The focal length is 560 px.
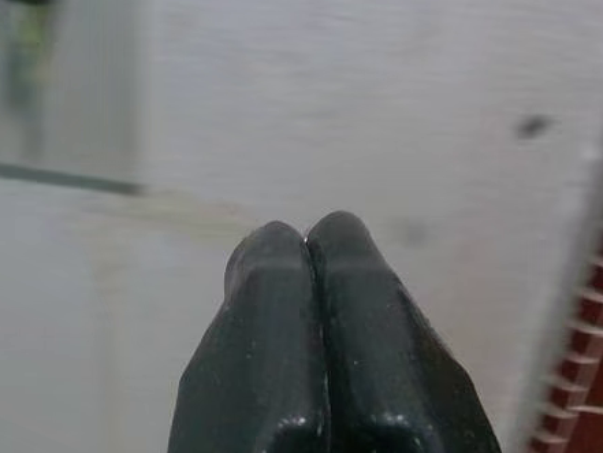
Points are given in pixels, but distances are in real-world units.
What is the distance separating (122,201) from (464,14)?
24.6 centimetres

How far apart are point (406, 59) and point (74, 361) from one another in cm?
34.5

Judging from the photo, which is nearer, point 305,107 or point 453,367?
point 453,367

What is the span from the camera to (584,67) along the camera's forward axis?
0.319m

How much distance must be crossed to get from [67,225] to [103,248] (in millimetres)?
31

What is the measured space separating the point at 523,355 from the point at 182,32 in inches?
12.13

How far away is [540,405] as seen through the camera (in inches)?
15.38

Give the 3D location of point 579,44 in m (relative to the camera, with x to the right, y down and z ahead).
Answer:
(0.151, -0.099, 0.314)

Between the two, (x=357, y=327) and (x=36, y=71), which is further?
(x=36, y=71)

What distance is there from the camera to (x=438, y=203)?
357mm

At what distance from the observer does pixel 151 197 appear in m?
0.375

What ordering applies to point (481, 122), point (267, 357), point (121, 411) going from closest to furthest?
1. point (267, 357)
2. point (481, 122)
3. point (121, 411)

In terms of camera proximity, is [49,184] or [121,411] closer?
[49,184]

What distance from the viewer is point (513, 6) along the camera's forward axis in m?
0.309

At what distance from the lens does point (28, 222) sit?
0.395 m

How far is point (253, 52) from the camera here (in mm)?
330

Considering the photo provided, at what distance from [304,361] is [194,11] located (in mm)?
304

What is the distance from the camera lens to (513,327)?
387 millimetres

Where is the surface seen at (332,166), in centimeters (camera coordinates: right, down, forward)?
(1.9, -3.8, 35.4)

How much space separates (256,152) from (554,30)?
0.182 meters

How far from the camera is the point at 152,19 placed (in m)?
0.325

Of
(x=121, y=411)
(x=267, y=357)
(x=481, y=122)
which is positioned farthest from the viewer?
(x=121, y=411)

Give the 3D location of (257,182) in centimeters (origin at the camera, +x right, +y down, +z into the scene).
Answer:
(-3.0, -2.8, 36.3)
